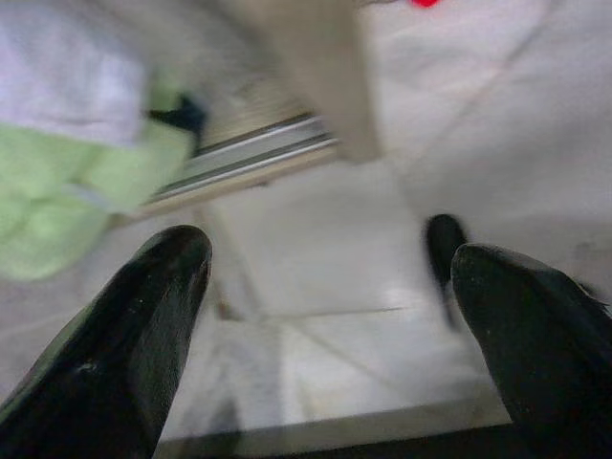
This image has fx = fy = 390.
Which sits further from the lens, the spot at pixel (549, 106) or the spot at pixel (455, 270)?
Answer:
spot at pixel (549, 106)
The spot at pixel (229, 263) nearer to the lens than the spot at pixel (479, 236)?
Answer:
No.
Checking: how far is the spot at pixel (465, 84) from my camera right now, in meters? A rough figure will do.
Answer:
0.59
